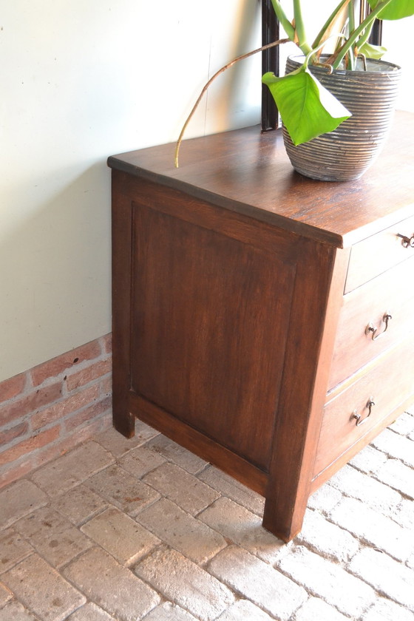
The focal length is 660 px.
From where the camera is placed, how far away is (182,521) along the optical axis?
1799 mm

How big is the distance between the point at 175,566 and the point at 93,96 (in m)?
1.20

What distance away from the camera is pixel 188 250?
1.68 metres

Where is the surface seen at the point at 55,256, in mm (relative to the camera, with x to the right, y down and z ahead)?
(-401, -143, 1736)

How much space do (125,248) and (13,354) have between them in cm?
41

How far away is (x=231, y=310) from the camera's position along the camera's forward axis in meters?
1.65

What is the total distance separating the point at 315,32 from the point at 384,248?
922 millimetres

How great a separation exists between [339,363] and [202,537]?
598 millimetres

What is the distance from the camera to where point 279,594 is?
162 cm

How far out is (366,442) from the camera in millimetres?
1979

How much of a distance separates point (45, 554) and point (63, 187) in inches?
36.6

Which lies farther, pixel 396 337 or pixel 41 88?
pixel 396 337

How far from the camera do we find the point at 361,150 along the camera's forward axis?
1.58 m

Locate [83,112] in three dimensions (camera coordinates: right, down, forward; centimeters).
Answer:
(-31, -49, 163)

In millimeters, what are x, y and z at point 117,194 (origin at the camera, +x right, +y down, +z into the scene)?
(-241, -310, 1766)

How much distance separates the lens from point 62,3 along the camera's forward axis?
1485mm

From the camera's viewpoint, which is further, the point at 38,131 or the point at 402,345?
the point at 402,345

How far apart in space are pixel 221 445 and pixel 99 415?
46 cm

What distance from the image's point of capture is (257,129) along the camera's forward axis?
2059 mm

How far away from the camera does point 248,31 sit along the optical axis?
76.2 inches
